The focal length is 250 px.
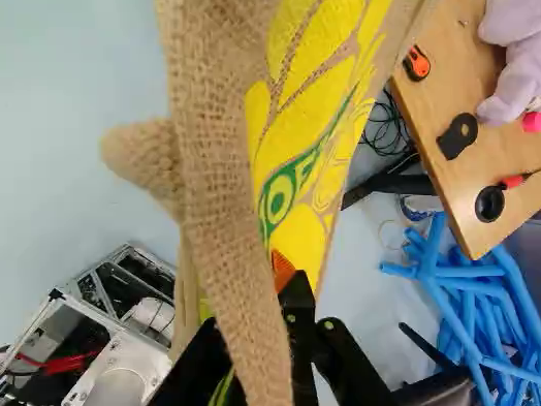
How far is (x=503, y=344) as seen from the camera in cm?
151.5

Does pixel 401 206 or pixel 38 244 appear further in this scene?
pixel 401 206

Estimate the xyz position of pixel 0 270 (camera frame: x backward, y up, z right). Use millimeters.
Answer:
(-922, -263, -1059)

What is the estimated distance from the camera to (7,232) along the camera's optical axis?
3.048ft

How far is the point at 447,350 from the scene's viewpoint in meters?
1.362

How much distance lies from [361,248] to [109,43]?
1.456 meters

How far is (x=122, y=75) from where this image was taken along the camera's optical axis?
3.388 feet

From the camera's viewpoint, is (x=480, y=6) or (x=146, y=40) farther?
(x=146, y=40)

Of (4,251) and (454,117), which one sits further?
(4,251)

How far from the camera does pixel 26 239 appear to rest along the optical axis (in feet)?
3.098

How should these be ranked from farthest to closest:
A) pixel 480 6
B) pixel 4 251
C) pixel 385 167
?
pixel 385 167, pixel 4 251, pixel 480 6

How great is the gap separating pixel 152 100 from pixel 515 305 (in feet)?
6.849

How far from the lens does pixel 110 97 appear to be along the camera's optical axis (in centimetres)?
103.0

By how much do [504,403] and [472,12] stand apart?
200.3cm

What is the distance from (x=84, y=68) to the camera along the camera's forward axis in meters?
1.005

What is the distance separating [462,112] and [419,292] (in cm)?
120.4

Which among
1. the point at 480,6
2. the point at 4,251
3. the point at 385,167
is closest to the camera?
the point at 480,6

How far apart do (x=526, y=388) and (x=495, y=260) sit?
835 millimetres

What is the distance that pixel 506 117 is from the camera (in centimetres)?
52.4

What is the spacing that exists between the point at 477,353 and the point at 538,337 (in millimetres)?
425

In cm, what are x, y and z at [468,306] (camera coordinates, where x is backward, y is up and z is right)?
(-127.7, -55.7, 106.3)

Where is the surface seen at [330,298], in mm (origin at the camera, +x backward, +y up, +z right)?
(-1287, -512, 321)

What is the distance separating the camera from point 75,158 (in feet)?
3.336
